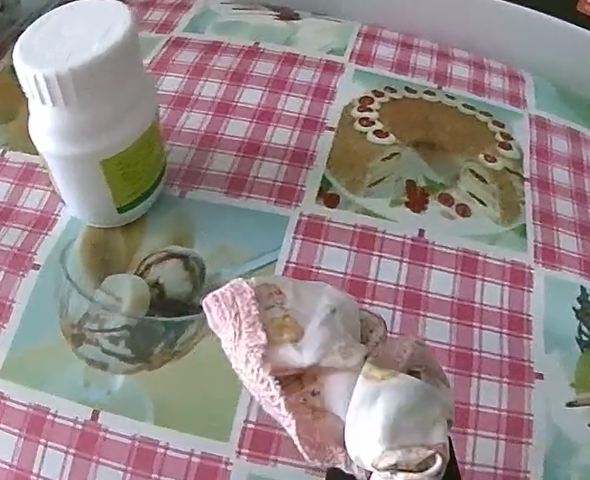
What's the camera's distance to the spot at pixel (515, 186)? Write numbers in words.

twenty-eight centimetres

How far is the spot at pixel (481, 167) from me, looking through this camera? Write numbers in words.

twenty-nine centimetres

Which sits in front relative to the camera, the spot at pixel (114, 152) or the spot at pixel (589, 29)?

the spot at pixel (114, 152)

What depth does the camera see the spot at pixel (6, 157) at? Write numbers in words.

twenty-seven centimetres

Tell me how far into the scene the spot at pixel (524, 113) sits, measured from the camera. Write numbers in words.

thirty-one centimetres

